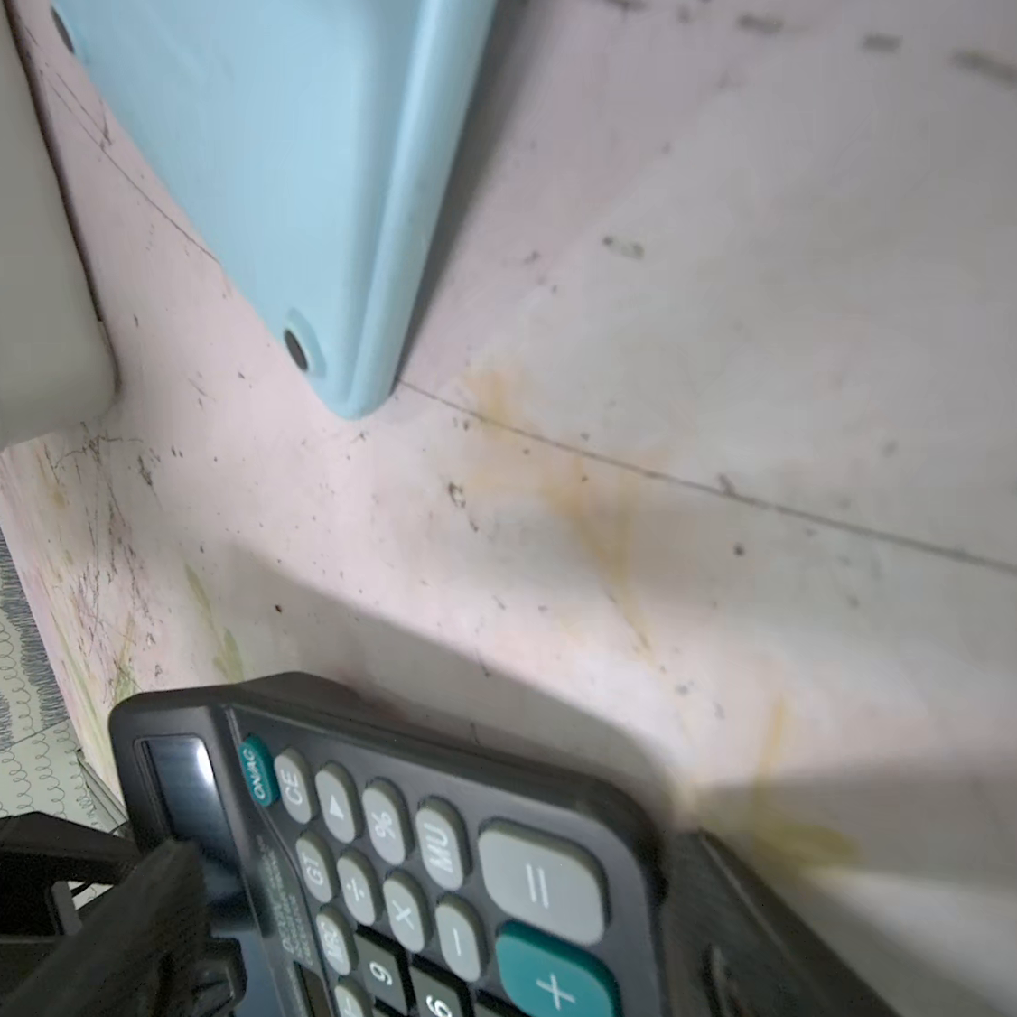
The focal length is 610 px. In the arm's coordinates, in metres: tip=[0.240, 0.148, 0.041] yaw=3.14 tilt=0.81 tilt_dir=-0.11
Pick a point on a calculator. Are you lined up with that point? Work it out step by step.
Calculator: at (458, 919)
Spot straight below the gripper: (505, 806)
Offset right in the image ≈ -0.006 m
Offset up in the image ≈ -0.028 m
Image right, in the arm's axes = (cos(yaw), sin(yaw)) = (cos(3.14), sin(3.14)) = (-1.000, 0.002)
Image up, in the arm's axes = (-sin(yaw), cos(yaw)) = (-0.002, -1.000)
Move = offset right × image right + offset up × image up = -0.006 × (-1.000, 0.002) + (-0.028) × (-0.002, -1.000) = (0.006, 0.028) m
Goal = tip + move = (0.240, 0.148) + (0.006, 0.028) = (0.246, 0.176) m
Length of the move = √(0.006² + 0.028²) = 0.029 m
Lined up (within 0.02 m)? 0.029 ≥ 0.02, so no
